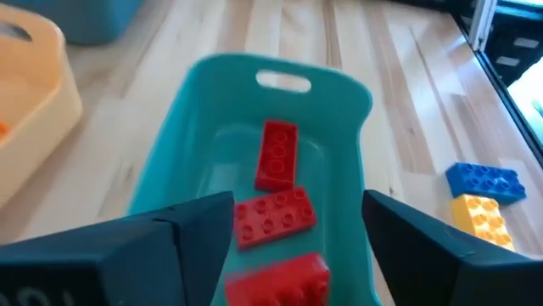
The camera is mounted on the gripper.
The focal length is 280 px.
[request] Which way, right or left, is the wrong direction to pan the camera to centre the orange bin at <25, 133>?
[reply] right
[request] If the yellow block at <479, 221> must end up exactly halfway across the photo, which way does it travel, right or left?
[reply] left
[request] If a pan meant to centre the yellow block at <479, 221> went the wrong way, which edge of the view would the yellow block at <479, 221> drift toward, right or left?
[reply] right
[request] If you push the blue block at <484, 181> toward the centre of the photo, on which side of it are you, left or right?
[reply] right
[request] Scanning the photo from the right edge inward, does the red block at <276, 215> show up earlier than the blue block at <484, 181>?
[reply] no
